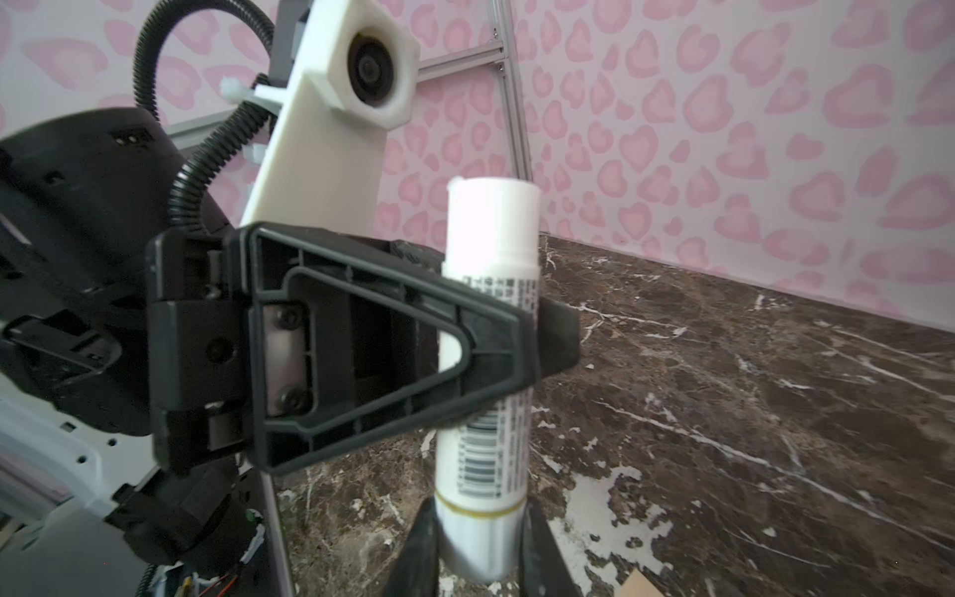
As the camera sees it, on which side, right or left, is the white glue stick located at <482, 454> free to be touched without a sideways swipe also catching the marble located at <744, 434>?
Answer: left
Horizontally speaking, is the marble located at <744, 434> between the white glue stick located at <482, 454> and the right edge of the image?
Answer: yes
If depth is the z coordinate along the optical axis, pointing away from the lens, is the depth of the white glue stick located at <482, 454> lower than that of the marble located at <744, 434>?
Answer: yes
